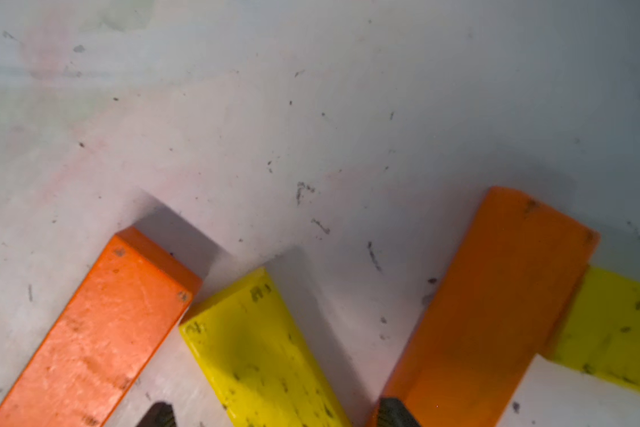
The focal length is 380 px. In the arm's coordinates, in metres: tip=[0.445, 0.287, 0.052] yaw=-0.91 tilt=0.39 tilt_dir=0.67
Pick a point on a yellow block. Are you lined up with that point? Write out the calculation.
Yellow block: at (275, 364)
Going straight down, the gripper lands at: (268, 371)
Error right in the picture ≈ 0.003 m
Error up in the picture ≈ 0.002 m
Picture right, in the arm's axes = (cos(yaw), sin(yaw)) = (cos(-0.91), sin(-0.91)) = (0.614, -0.790)
Picture up, in the arm's axes = (-sin(yaw), cos(yaw)) = (0.790, 0.614)
Move = error right · picture right + error up · picture up = 0.003 · (0.614, -0.790) + 0.002 · (0.790, 0.614) = (0.003, -0.001) m
Goal = tip + move = (0.445, 0.287) + (0.003, -0.001) = (0.448, 0.286) m
Distance to move = √(0.003² + (-0.001)²) = 0.003 m
Lined up (within 0.02 m)? 0.003 < 0.02, so yes
